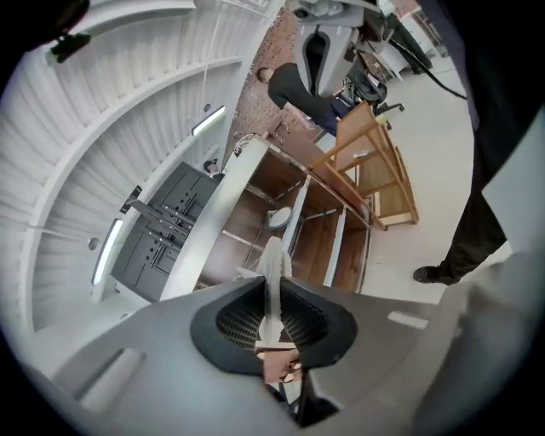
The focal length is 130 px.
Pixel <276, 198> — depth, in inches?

35.7 inches

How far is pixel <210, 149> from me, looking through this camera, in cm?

426.4 centimetres

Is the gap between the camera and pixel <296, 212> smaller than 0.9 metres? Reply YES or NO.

YES

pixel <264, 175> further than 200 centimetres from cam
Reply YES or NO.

NO

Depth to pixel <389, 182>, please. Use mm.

524 millimetres

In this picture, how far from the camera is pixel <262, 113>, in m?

2.973 metres

